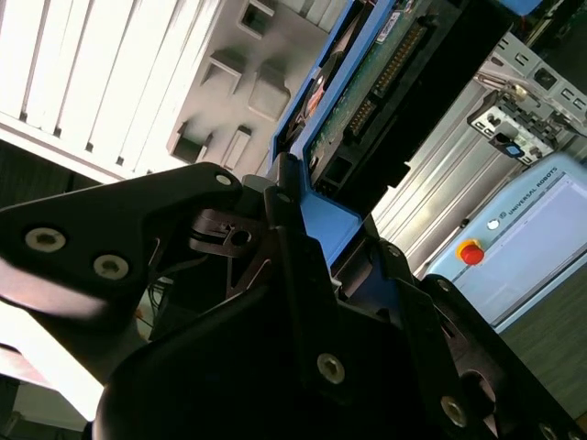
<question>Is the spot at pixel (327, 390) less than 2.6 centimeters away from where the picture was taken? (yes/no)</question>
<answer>No</answer>
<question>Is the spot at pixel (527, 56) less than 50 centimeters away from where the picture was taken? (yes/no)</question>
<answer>Yes</answer>
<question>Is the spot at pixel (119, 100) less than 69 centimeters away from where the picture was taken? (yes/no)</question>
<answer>Yes</answer>
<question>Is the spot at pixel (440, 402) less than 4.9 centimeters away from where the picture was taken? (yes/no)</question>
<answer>No</answer>
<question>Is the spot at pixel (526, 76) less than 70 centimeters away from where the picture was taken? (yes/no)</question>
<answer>Yes</answer>
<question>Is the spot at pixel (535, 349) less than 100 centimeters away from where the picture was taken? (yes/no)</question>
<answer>No</answer>
